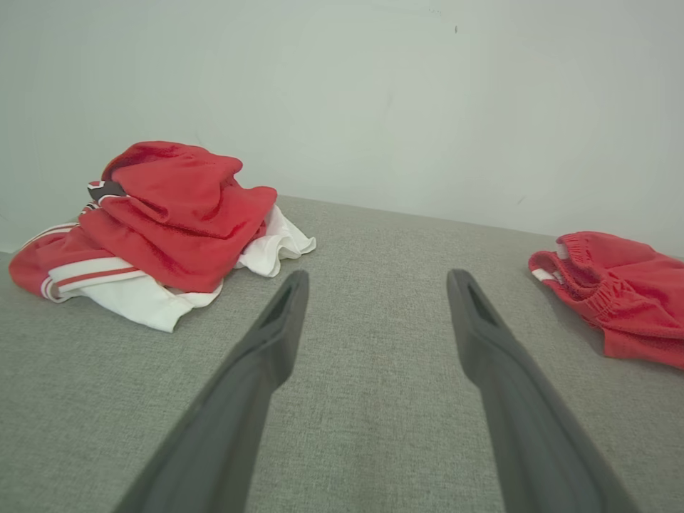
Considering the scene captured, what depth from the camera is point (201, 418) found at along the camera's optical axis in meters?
0.062

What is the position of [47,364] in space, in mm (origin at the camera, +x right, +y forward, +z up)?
(-182, 220, -67)

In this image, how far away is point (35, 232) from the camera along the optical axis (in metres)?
0.773

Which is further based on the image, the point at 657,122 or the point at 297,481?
the point at 657,122

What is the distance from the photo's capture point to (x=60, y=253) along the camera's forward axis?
249 millimetres

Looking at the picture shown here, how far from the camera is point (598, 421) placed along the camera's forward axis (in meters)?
0.199

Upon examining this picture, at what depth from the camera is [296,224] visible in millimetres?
402

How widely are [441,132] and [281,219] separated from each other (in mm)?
361

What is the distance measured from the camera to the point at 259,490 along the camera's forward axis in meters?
0.165

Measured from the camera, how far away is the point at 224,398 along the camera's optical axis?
66 millimetres

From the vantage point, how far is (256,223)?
12.70 inches

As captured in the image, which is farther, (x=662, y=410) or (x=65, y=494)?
(x=662, y=410)

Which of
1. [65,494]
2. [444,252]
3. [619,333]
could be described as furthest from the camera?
[444,252]

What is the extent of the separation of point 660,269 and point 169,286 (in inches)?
16.73

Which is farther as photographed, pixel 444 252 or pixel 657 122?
pixel 657 122

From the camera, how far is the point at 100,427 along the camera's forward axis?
7.43 inches

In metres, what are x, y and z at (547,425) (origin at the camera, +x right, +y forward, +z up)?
(0.037, 0.057, -0.030)

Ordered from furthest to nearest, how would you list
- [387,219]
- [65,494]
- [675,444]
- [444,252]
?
[387,219], [444,252], [675,444], [65,494]

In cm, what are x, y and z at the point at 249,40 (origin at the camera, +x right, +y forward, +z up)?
(-14.2, 55.7, 33.7)

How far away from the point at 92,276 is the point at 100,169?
1.817ft

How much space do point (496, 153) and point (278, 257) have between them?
0.458 meters

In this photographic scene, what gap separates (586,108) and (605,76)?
0.168ft

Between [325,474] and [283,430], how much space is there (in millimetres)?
33
